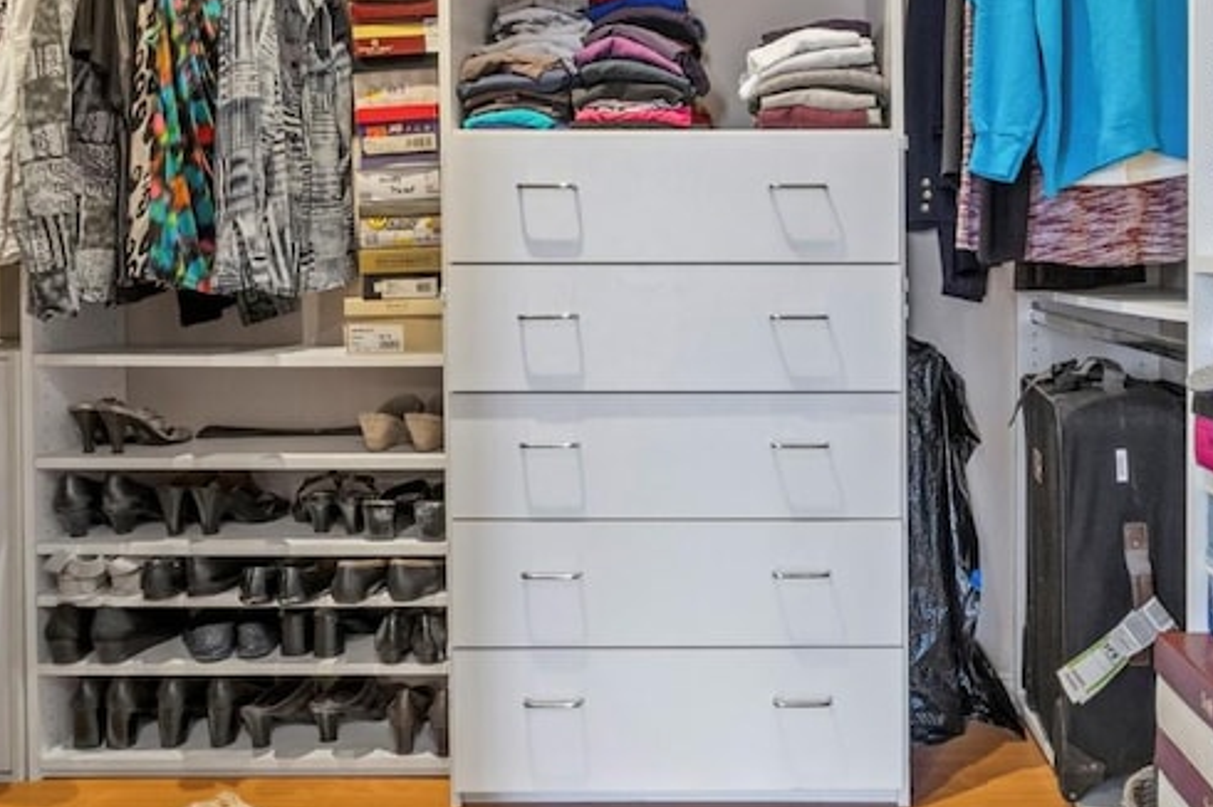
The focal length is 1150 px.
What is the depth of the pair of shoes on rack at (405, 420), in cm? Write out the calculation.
Opposite edges: (357, 424), (443, 424)
Physical size across the line of sight ≈ 15.7 cm
Size in the image = 443 - 357 = 86 px
Depth = focal length * physical size / size in the image = 1150 * 15.7 / 86 = 209.9 cm
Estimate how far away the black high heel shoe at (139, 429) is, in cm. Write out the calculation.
Opposite edges: (76, 434), (192, 434)
Physical size across the line of sight ≈ 21.8 cm
Size in the image = 192 - 76 = 116 px
Depth = focal length * physical size / size in the image = 1150 * 21.8 / 116 = 216.1 cm
